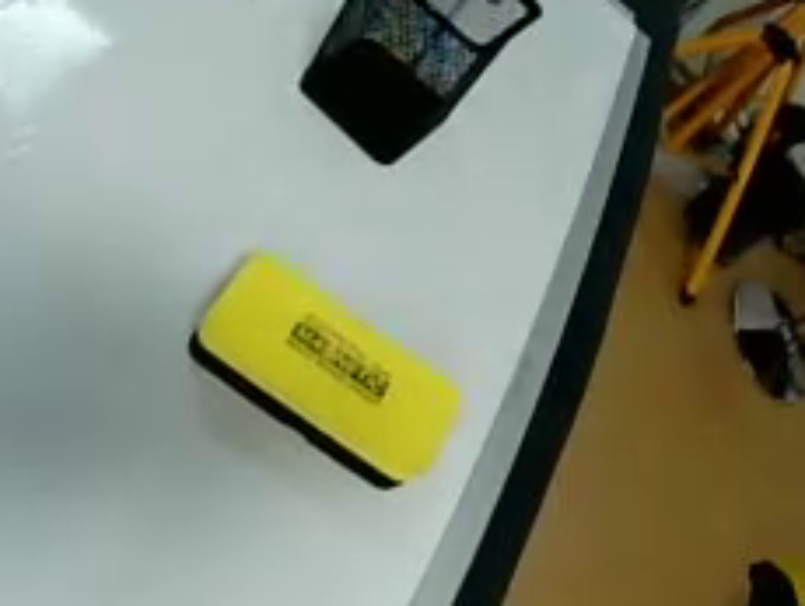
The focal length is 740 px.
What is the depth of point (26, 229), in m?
0.30
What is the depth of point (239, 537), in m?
0.27
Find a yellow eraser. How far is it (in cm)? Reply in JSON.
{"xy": [274, 338], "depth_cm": 29.2}
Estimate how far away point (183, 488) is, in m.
0.27
